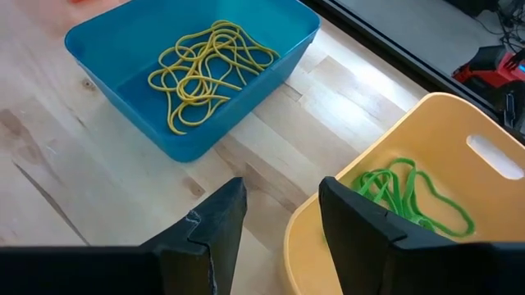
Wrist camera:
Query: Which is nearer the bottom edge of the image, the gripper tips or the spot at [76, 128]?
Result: The gripper tips.
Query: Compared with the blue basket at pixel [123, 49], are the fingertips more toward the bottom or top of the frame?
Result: Bottom.
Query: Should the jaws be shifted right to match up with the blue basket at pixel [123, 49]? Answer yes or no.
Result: No.
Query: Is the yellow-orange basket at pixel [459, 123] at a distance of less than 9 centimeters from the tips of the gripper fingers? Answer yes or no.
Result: No.
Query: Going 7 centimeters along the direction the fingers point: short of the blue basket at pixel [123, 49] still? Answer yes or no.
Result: Yes.
